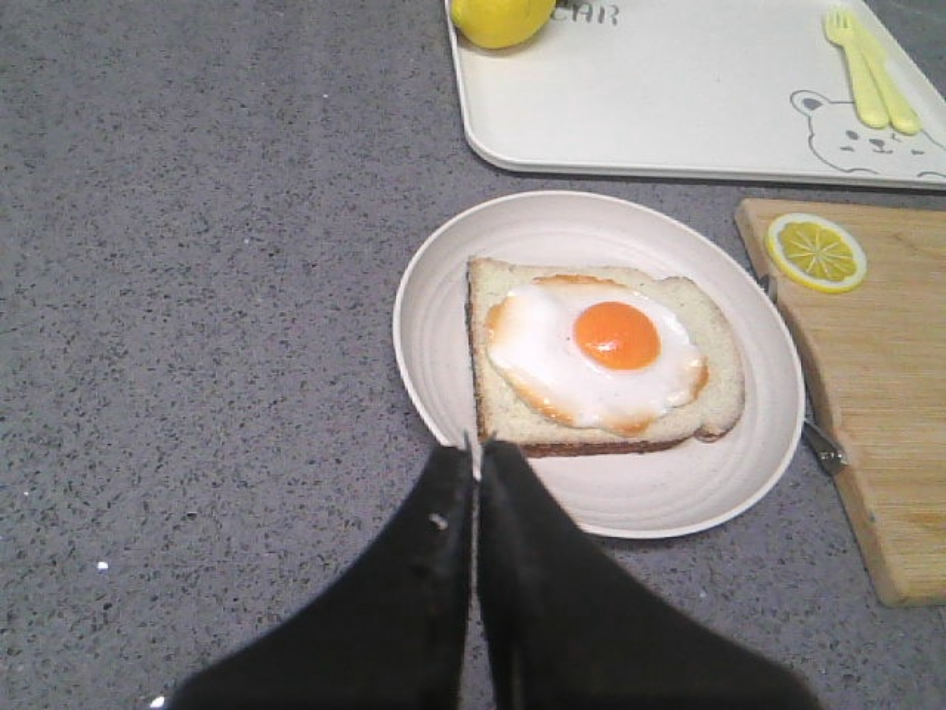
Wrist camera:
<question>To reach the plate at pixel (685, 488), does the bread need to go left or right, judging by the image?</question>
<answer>right</answer>
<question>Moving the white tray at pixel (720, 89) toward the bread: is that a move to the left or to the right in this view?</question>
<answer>left</answer>
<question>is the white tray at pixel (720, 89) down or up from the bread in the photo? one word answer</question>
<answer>up</answer>
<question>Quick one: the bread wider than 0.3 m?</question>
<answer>no</answer>
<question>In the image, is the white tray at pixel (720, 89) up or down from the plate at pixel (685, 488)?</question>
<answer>up</answer>
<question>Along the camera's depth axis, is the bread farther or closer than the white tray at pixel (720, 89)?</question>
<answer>closer</answer>
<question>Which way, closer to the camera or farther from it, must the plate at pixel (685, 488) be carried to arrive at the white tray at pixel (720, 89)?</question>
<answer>farther</answer>
